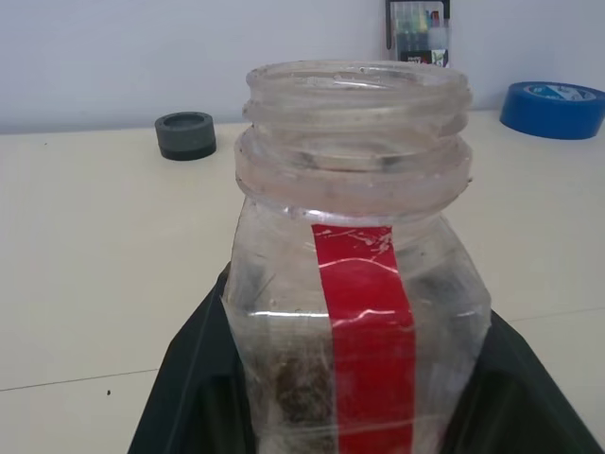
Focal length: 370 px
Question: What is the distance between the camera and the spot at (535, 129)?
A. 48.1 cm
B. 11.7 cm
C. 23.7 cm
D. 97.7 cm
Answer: A. 48.1 cm

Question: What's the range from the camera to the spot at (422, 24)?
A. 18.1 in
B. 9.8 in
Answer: A. 18.1 in

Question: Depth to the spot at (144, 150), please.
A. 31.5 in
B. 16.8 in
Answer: B. 16.8 in

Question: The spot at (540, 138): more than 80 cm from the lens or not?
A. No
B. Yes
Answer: A. No

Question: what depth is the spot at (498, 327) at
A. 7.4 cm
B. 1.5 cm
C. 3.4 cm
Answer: A. 7.4 cm

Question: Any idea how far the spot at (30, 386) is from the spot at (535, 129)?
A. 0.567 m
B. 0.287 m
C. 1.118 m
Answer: A. 0.567 m

